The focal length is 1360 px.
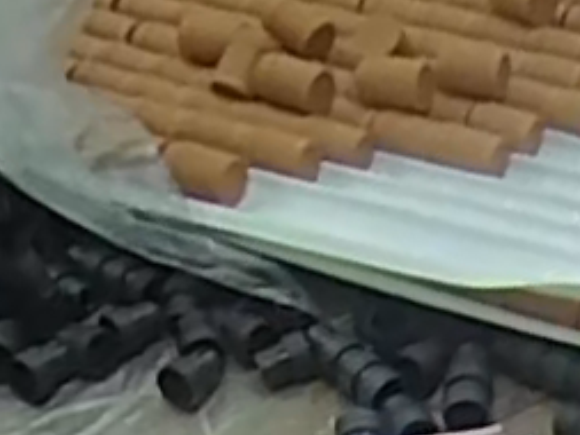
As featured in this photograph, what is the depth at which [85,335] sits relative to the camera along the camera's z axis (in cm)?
61.7

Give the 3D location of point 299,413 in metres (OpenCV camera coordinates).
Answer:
(0.004, 0.084, 0.584)

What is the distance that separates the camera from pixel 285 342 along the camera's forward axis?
0.598 m

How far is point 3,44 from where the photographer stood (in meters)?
0.616

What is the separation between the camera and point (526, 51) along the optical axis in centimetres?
72.9

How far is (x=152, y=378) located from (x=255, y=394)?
0.047 m

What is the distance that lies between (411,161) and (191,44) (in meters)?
0.145

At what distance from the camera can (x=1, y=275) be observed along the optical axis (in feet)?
2.133

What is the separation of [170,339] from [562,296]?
7.04 inches

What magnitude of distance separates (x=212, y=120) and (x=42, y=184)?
0.103 metres

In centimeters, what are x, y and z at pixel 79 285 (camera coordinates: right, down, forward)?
(-9.5, 3.1, 63.9)

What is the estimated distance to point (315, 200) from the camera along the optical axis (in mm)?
627

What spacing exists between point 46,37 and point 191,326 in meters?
0.149

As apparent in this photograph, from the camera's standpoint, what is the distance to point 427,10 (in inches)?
31.07

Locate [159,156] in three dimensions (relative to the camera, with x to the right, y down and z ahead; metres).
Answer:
(-0.058, -0.027, 0.635)

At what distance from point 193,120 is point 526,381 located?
208 mm

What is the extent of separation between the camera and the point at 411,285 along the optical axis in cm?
58.9

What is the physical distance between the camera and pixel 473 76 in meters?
0.701
